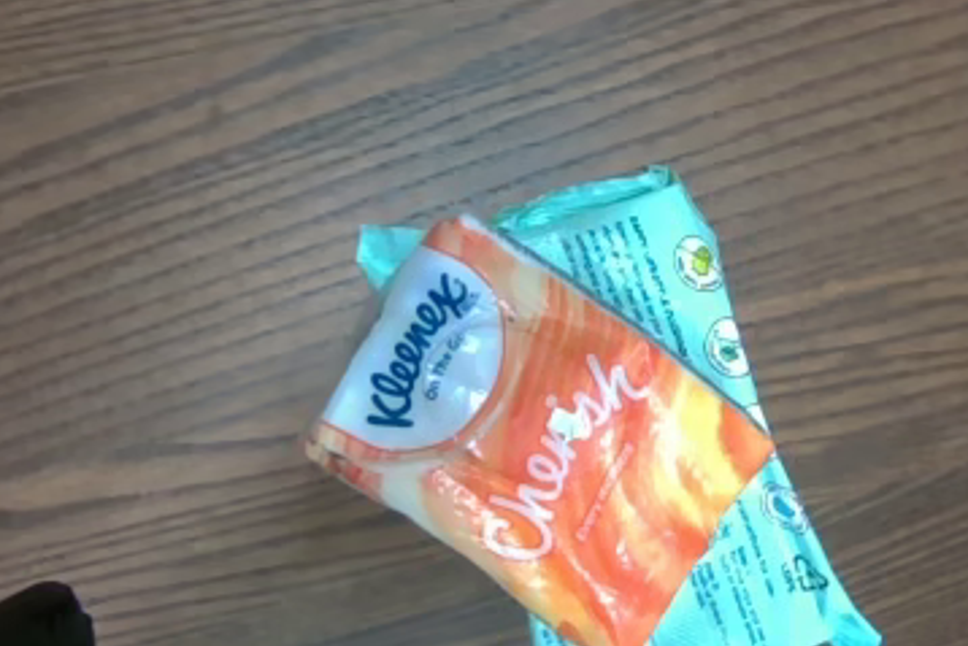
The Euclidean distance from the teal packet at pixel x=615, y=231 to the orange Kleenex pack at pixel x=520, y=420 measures 5.0 centimeters.
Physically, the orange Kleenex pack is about 7.3 centimeters in length.
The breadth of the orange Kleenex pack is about 5.0 centimeters.
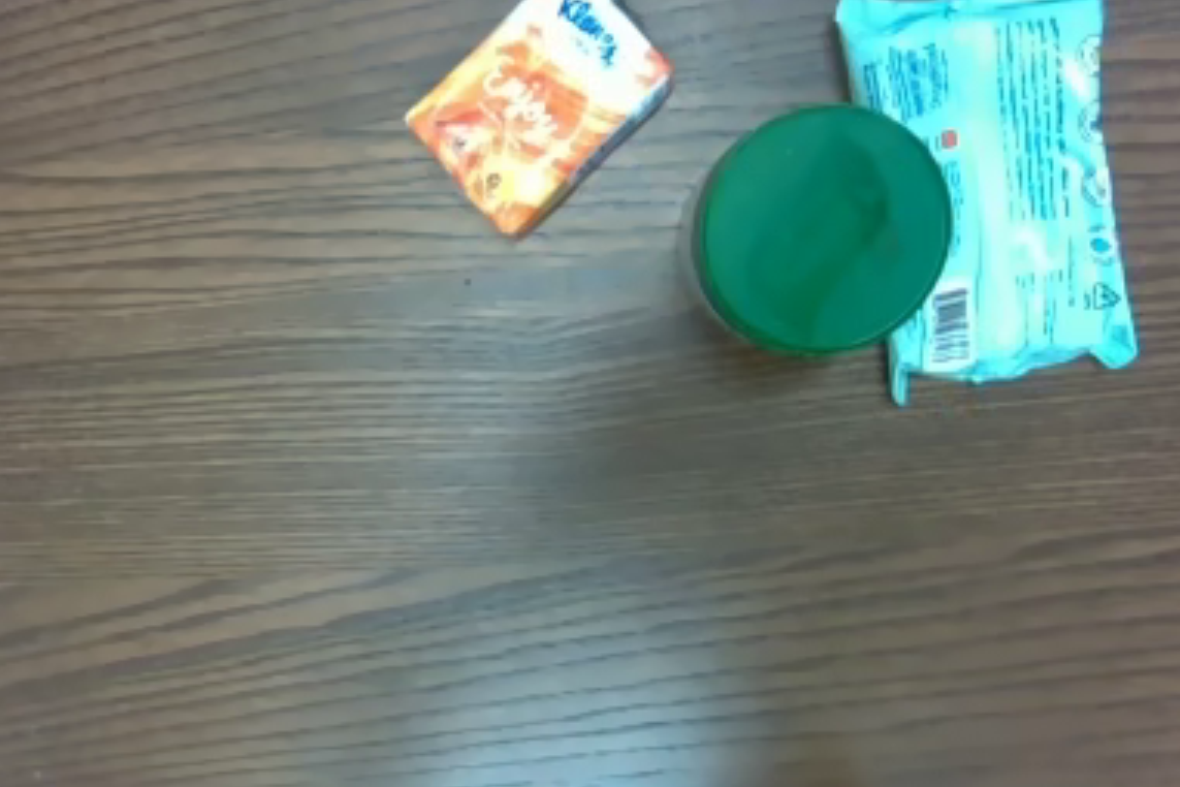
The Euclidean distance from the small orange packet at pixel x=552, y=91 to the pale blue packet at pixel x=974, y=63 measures 12.8 centimeters.
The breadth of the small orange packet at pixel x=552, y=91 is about 7.2 centimeters.
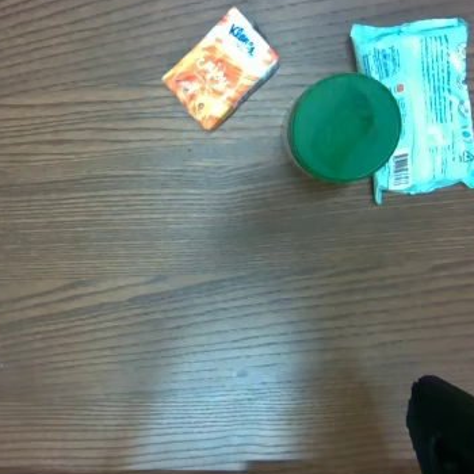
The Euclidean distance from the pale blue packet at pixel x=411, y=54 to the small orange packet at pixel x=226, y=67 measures 12.8 centimeters.
